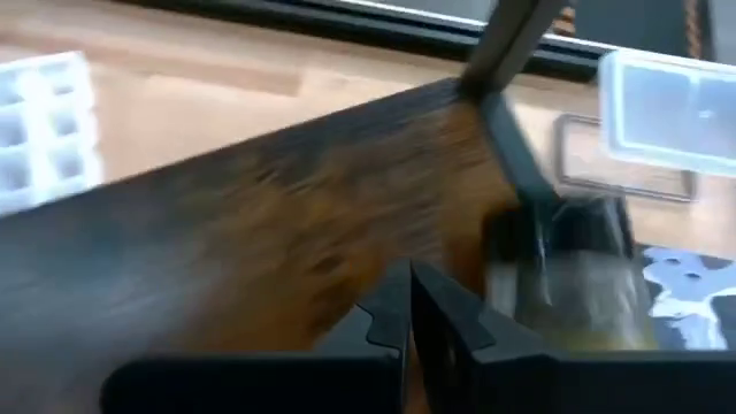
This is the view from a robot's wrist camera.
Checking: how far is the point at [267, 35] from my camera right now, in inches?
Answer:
Approx. 11.3 inches.
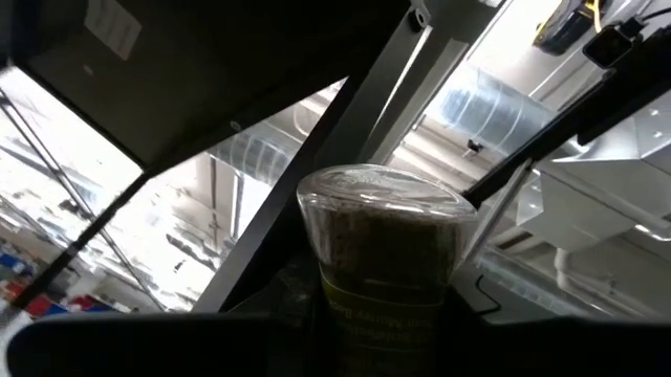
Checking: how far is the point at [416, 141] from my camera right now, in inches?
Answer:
Approx. 99.0 inches.
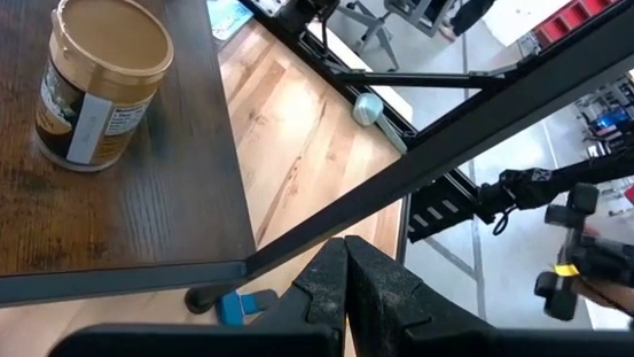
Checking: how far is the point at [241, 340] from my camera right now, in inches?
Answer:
Approx. 1.3 inches.
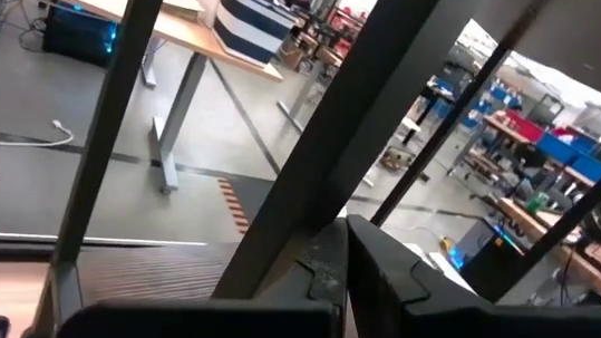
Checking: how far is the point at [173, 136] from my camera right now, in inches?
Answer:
Approx. 80.2 inches.
